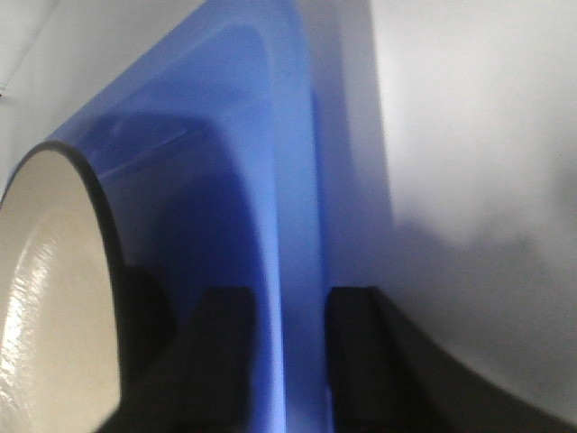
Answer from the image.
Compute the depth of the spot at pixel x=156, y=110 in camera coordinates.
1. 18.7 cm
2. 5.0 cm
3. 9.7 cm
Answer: 1.
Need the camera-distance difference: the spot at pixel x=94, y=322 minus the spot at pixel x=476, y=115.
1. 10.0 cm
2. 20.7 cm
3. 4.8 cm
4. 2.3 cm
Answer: 1.
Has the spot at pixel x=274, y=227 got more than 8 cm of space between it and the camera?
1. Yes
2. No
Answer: 1.
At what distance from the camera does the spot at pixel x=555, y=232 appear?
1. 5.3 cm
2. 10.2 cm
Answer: 2.
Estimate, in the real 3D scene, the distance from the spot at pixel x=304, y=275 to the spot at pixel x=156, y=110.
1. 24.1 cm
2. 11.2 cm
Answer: 2.
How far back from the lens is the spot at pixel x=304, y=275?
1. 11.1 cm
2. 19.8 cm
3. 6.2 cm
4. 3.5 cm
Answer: 1.
